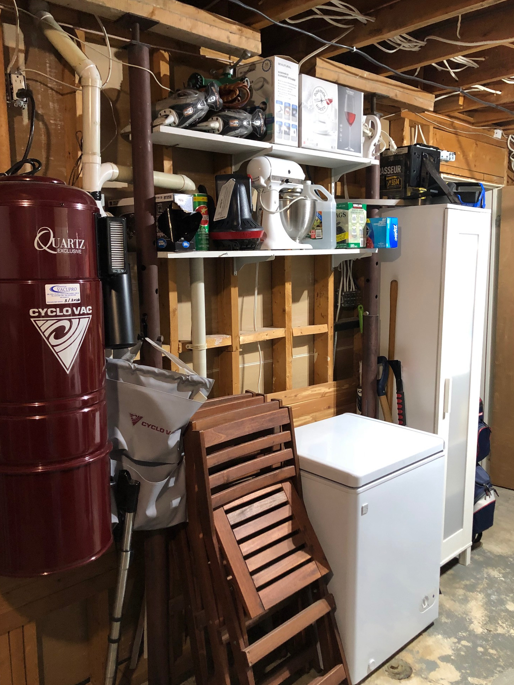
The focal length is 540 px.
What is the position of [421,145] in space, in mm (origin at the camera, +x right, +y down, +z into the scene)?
(833, -994, 2747)

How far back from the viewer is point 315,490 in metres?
2.02

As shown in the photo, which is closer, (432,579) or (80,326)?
(80,326)

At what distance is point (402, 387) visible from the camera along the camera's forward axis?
273cm

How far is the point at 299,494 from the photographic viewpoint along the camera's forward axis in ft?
6.69

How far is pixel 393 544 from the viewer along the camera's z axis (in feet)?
6.76

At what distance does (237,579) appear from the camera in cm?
171

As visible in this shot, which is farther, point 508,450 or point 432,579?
point 508,450

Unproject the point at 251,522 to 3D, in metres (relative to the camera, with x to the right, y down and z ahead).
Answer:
(-0.02, 0.61, 1.85)

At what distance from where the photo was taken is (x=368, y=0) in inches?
86.1

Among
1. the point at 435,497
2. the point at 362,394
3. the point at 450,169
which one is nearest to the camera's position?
the point at 435,497

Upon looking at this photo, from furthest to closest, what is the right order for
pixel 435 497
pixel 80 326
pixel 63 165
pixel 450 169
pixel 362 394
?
1. pixel 450 169
2. pixel 362 394
3. pixel 435 497
4. pixel 63 165
5. pixel 80 326

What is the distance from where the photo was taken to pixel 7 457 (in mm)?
1297

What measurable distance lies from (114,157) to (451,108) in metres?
2.21

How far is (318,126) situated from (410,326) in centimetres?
105

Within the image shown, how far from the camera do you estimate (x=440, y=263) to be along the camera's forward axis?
8.33 ft

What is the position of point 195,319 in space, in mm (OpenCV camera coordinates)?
(-229, -87, 2037)

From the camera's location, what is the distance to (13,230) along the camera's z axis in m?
1.24

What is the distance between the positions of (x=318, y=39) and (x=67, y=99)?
99cm

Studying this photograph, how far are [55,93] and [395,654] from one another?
2432 millimetres

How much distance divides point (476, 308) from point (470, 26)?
1272 millimetres

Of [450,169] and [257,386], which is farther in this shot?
[450,169]

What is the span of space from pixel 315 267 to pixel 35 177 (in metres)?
1.63
